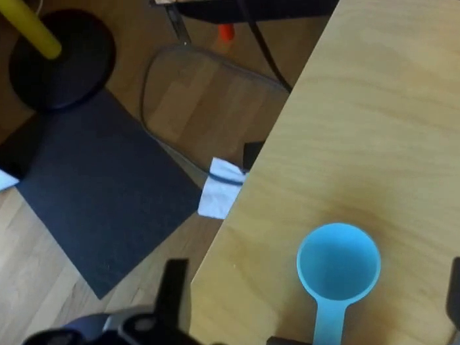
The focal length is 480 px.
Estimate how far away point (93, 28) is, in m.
1.46
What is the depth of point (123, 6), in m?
1.51
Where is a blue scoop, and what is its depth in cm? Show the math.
Position in the image: (337, 259)
Edges: (296, 265), (359, 300)
Size in the image = sqrt((359 - 296)^2 + (300 - 265)^2) = 72 px
True size: about 5.9 cm
Distance = focal length * true size / size in the image = 480 * 5.9 / 72 = 39.3 cm
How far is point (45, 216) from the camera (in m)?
1.39
